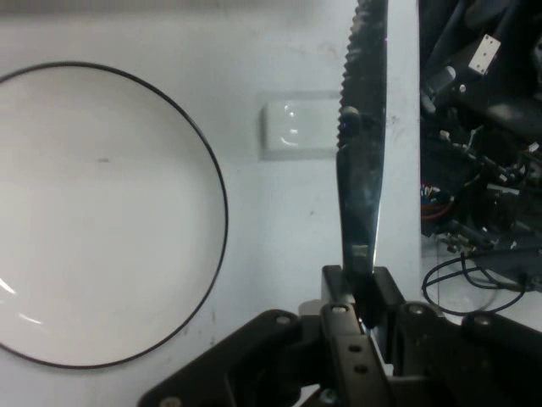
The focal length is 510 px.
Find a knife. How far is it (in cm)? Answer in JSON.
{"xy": [363, 145], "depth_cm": 17.0}
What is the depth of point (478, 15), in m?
0.678
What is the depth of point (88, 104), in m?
0.311
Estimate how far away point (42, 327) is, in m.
0.319
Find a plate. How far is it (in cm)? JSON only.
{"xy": [94, 212], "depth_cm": 31.9}
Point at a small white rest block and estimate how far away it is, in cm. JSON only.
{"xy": [296, 127], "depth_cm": 31.2}
